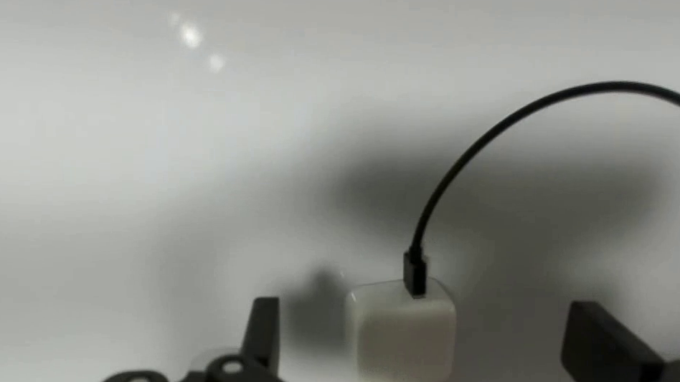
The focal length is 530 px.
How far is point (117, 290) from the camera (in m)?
0.219
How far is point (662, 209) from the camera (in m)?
0.252
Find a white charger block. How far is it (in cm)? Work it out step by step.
Location: (400, 327)
Edges: (348, 340), (454, 332)
Span in pixels = √((454 - 348)² + (340 - 332)²) = 106 px
Real span ≈ 4.7 cm
Depth = focal length × real span / span in pixels = 530 × 4.7 / 106 = 23.5 cm
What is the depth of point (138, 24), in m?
0.178
